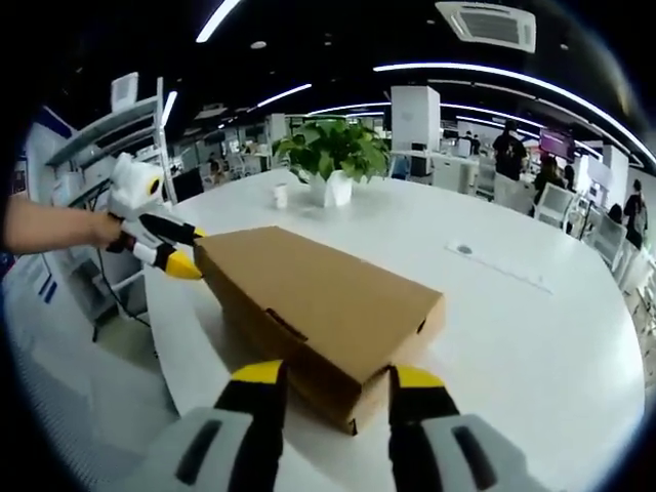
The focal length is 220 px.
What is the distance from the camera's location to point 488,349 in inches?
9.01

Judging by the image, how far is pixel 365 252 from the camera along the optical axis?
1.501 ft

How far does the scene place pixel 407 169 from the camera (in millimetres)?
4067

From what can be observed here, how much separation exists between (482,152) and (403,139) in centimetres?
241.9

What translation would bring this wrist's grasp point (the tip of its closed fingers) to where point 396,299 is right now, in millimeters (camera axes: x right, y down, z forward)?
(30, -30, 16)

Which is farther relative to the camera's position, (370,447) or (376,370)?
(370,447)

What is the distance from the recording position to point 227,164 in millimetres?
4996

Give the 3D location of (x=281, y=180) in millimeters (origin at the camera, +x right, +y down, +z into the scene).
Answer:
(-333, -504, 1213)

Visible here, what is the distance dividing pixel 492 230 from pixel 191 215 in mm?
1199

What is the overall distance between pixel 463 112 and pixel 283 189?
22.813 feet

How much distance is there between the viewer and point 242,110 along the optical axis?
4853 mm

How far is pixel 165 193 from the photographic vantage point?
163.8cm

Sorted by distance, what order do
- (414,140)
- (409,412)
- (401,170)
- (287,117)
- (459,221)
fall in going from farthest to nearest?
(287,117), (414,140), (401,170), (459,221), (409,412)

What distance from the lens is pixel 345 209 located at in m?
0.69

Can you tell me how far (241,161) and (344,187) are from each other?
565.4 cm

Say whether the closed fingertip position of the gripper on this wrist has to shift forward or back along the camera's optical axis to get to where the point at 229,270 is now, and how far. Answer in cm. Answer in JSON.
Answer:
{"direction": "forward", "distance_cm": 3.7}

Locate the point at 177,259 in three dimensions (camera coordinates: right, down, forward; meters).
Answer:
(-0.172, -0.004, 0.188)

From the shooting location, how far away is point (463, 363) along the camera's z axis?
0.22 metres

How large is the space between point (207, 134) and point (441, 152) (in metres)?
6.39

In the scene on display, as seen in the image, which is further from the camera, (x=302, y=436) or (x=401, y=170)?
(x=401, y=170)

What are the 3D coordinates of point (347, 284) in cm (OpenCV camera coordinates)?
(0.9, 1.5, 15.9)

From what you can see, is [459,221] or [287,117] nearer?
[459,221]

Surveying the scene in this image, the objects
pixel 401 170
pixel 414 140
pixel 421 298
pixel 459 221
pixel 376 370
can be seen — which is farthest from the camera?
pixel 414 140

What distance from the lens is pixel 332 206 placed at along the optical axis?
2.343 ft

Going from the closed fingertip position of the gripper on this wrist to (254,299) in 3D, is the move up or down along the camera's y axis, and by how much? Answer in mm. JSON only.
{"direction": "up", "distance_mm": 31}

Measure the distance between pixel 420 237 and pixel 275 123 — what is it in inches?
277.12

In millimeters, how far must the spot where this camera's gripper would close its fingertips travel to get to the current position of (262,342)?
65
